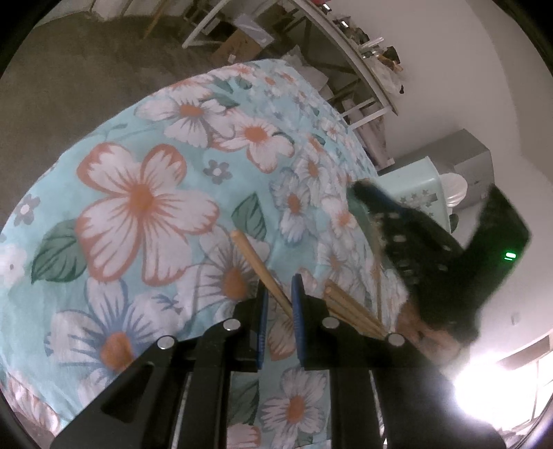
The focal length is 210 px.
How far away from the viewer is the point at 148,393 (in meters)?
0.040

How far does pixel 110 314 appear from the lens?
60 mm

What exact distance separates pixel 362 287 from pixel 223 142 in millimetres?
207

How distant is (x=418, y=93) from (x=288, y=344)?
2.508 m

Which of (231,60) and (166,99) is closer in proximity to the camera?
(166,99)

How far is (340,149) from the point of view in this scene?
322 millimetres

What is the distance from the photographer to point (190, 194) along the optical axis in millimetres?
104

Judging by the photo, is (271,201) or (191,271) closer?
(191,271)

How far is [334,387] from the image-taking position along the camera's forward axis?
47mm

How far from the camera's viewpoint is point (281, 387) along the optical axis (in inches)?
4.19

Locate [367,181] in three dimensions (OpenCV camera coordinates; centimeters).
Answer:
(8.5, -4.8, 18.3)

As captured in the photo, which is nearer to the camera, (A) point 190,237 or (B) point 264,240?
(A) point 190,237

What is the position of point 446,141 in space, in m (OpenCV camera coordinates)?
(1.884, -1.009, 1.627)

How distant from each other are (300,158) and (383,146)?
2.329 m

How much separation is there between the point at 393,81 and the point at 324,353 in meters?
1.298

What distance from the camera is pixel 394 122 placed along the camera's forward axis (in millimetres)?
1827

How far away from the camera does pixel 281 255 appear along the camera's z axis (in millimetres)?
139
